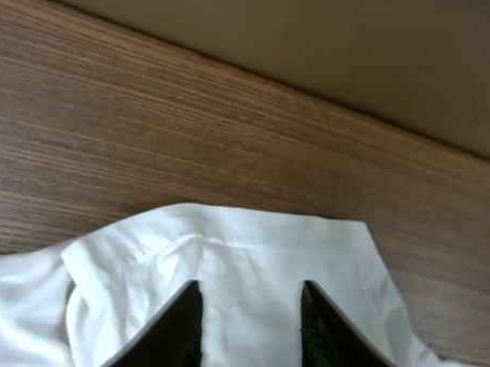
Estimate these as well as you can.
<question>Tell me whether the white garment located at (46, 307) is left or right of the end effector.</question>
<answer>left</answer>
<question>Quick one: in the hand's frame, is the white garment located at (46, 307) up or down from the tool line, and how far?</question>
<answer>down by 1.9 in</answer>
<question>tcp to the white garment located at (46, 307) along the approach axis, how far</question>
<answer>1.6 in</answer>
